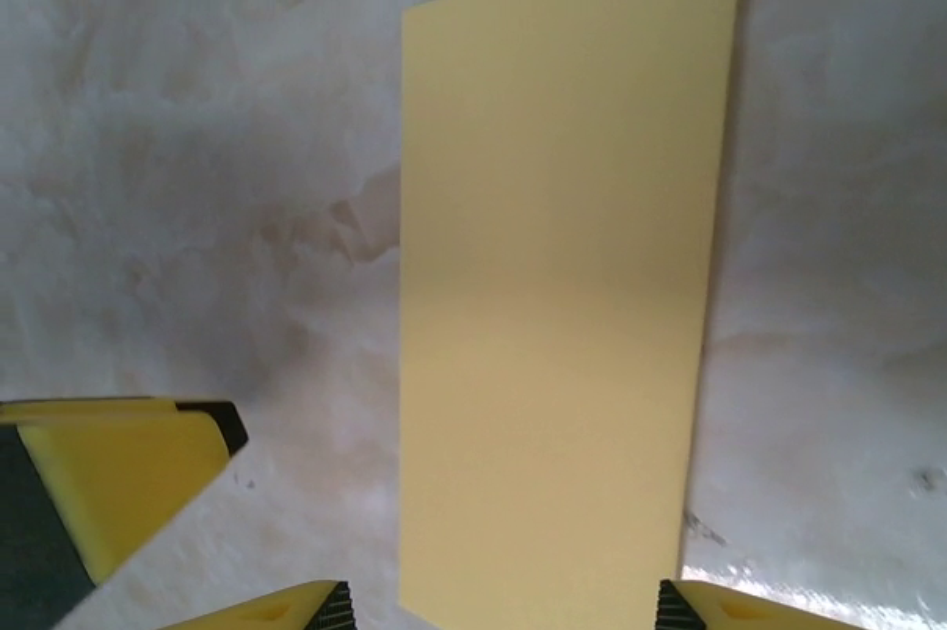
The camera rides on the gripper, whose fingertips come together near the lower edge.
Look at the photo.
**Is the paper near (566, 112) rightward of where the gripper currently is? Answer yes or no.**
Yes

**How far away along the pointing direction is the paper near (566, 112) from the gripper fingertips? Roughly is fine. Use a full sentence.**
Measured along the approach axis, the fingertips are short of the paper near (566, 112) by 10 cm.

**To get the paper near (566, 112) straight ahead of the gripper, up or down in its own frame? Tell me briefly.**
Go up.

